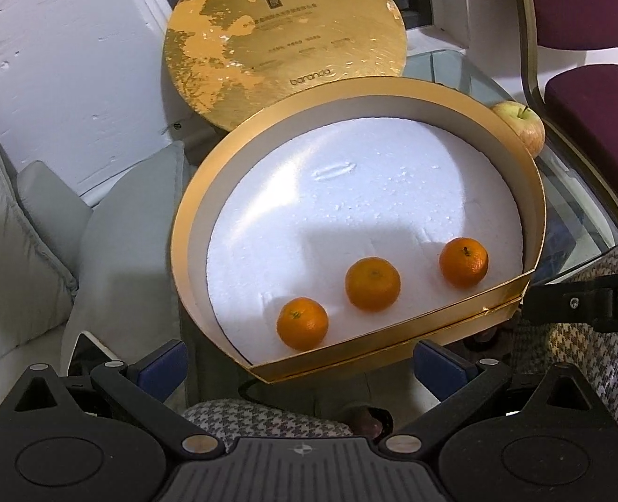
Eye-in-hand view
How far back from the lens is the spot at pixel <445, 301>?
The camera is 11.1 in from the spot at pixel <445, 301>.
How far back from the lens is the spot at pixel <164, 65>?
The camera is 18.1 in from the spot at pixel <164, 65>.
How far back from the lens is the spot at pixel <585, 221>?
The camera is 12.1 in from the spot at pixel <585, 221>.
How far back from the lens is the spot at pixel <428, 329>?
The camera is 9.4 in from the spot at pixel <428, 329>.
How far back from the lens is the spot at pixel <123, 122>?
The camera is 20.5 in from the spot at pixel <123, 122>.
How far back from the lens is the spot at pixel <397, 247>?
The camera is 12.7 in from the spot at pixel <397, 247>.
